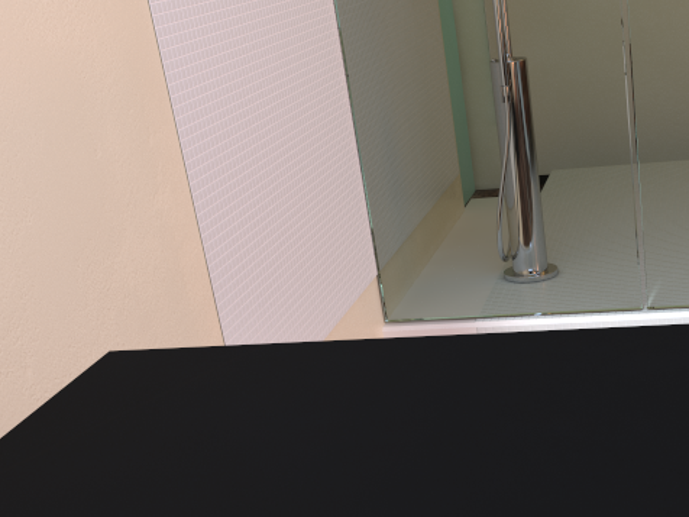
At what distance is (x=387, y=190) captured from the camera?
3.24 m

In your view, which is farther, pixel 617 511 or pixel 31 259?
pixel 31 259

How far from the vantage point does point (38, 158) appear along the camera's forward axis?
5.66 ft

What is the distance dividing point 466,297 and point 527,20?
0.70 metres

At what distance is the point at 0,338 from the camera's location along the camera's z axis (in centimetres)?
159

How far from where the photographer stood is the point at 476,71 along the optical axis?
122 inches

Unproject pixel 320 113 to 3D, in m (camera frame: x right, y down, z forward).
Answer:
(-0.05, -0.32, 2.95)

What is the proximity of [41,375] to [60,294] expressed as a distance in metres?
0.12

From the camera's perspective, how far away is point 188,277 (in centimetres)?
216

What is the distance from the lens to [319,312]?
111 inches

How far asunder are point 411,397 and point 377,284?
2.37 metres

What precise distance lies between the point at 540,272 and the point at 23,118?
1.76 metres

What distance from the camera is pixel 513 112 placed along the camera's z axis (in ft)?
10.2

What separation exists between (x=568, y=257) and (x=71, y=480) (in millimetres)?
2410

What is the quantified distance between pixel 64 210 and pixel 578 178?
163cm

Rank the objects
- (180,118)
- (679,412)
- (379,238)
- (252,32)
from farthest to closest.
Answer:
(379,238)
(252,32)
(180,118)
(679,412)

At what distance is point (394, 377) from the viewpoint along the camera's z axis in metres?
1.00

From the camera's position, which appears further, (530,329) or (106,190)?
(530,329)

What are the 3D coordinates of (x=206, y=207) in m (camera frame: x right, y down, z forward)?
(-0.24, -0.08, 2.25)

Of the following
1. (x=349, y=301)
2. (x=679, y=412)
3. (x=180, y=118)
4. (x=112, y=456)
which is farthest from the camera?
(x=349, y=301)

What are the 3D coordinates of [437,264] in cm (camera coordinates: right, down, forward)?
(24, 2, 326)

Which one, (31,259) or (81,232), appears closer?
(31,259)

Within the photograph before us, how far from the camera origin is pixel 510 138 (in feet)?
10.2
